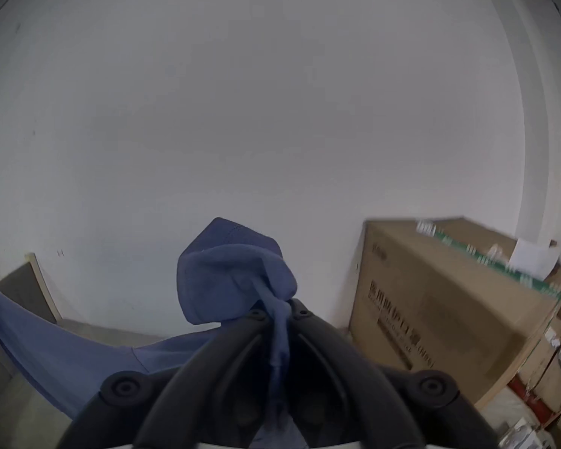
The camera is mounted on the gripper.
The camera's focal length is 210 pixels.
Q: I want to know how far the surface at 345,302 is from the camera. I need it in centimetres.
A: 79.8
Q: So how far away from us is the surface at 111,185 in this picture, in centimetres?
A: 55.8
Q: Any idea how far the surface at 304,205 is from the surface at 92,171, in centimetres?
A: 74.0
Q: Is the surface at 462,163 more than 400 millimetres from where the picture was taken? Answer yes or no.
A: yes
